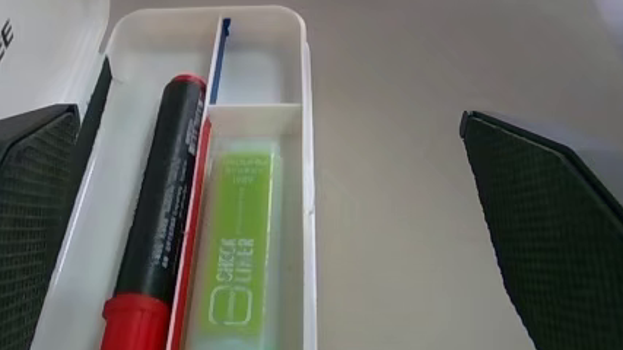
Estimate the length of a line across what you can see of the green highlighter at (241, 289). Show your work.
Physical span ≈ 2.2 cm
Endpoints: (192, 288), (277, 290)
Span in the image = sqrt((277 - 192)^2 + (290 - 288)^2) = 85 px
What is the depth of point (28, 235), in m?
0.078
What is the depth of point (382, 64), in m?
0.225
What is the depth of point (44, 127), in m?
0.088
